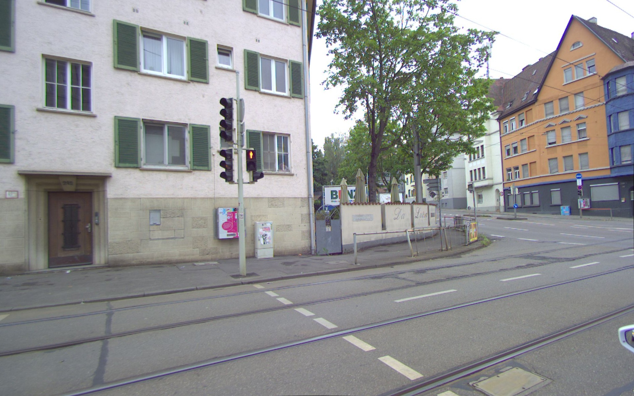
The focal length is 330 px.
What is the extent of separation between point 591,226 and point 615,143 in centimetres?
2061

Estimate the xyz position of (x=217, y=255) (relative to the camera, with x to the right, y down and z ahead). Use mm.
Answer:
(-3536, 1840, 11217)

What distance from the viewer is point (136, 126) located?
10.2 metres

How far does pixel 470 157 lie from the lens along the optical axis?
2144 inches

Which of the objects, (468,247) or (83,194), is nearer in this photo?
(83,194)

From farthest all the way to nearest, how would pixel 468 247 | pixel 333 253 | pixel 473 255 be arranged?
pixel 468 247, pixel 333 253, pixel 473 255

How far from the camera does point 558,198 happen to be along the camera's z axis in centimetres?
3867

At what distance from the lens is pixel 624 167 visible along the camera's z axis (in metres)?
32.3

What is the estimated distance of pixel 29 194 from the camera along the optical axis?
29.2 feet

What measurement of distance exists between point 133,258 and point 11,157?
3.99 metres

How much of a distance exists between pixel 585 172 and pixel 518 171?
863 centimetres

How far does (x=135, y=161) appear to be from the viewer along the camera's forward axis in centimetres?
1010

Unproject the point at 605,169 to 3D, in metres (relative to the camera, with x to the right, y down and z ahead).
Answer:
(30.32, -3.14, 34.46)

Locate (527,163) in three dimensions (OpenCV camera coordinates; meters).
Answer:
(27.33, -4.61, 42.74)

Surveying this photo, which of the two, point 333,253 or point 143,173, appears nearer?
point 143,173

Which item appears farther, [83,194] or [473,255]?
[473,255]

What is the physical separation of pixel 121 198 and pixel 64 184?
56.8 inches

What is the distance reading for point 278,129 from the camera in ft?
41.4

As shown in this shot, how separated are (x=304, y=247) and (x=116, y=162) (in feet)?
22.7

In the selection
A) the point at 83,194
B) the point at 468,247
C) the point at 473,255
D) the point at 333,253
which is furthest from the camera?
the point at 468,247

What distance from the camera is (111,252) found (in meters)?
9.69

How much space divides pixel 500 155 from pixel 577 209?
52.6 ft

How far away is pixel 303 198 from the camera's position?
12997 mm
